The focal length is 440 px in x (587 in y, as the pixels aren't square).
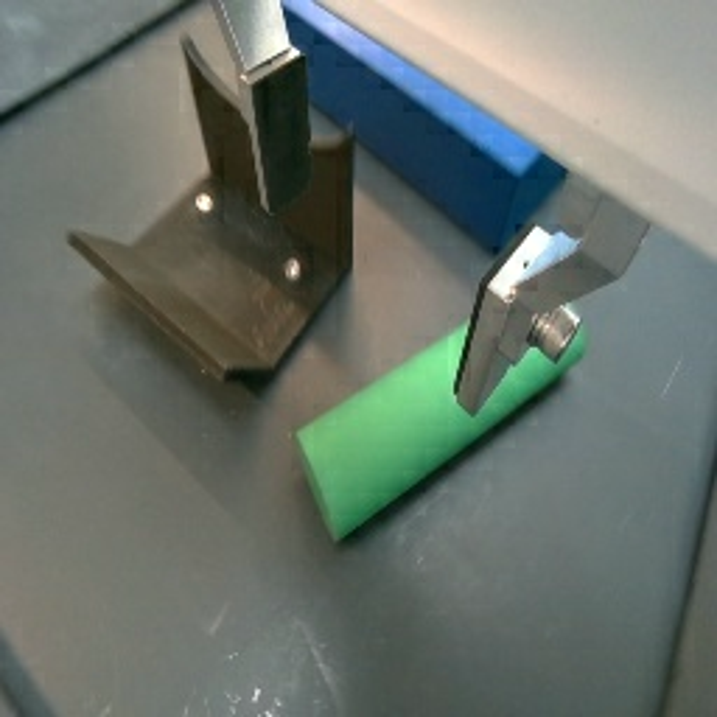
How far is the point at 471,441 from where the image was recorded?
0.705 ft

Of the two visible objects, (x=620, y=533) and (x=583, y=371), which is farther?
(x=583, y=371)

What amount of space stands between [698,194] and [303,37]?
1.067 feet

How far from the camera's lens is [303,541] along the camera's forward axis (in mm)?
204

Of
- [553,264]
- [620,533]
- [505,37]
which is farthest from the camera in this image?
[620,533]

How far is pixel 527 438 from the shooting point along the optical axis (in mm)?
228

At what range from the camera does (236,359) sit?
0.704 ft

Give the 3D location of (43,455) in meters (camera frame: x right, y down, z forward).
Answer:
(-0.157, 0.037, 0.221)

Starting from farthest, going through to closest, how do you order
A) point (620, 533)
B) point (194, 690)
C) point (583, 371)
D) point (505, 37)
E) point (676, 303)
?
point (676, 303)
point (583, 371)
point (620, 533)
point (194, 690)
point (505, 37)

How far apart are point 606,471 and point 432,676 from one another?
4.63 inches

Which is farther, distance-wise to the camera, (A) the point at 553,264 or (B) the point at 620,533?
(B) the point at 620,533

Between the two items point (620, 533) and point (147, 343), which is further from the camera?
point (147, 343)

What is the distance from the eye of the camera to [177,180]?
31.3 cm

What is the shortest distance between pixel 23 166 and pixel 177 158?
0.11m

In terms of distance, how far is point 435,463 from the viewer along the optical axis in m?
0.20

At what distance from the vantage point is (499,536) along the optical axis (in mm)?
206

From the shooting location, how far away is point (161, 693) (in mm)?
177

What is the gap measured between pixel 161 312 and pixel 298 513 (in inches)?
3.93

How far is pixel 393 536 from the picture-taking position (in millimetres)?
206

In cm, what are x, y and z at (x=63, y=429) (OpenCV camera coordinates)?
(-15.1, 2.8, 22.7)

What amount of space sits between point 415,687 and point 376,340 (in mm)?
134

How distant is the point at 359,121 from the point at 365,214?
6.1 centimetres

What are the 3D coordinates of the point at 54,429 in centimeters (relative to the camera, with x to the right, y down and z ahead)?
(-15.5, 2.8, 22.7)
